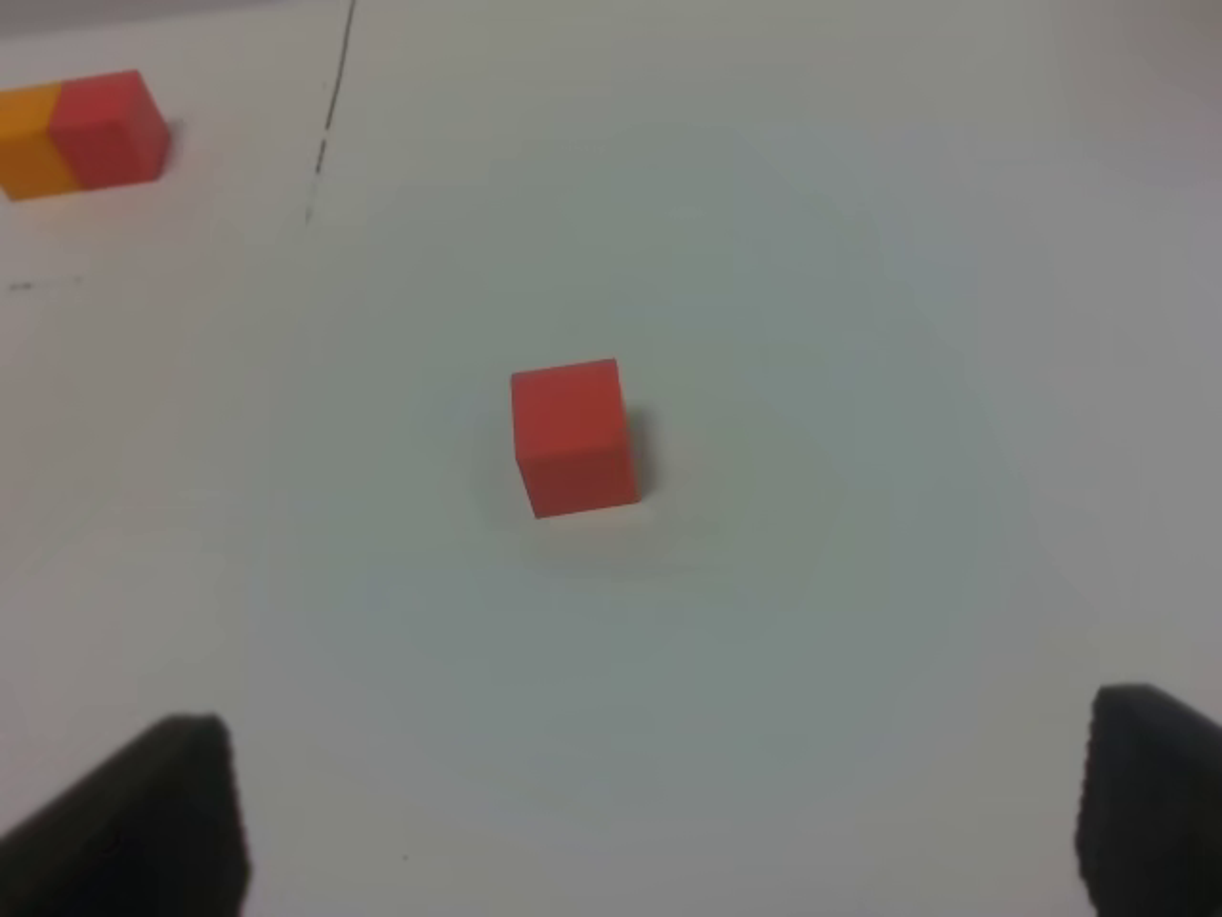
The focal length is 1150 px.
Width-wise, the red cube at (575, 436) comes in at 3.9 centimetres.
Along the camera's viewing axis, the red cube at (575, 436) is 39.1 centimetres out.
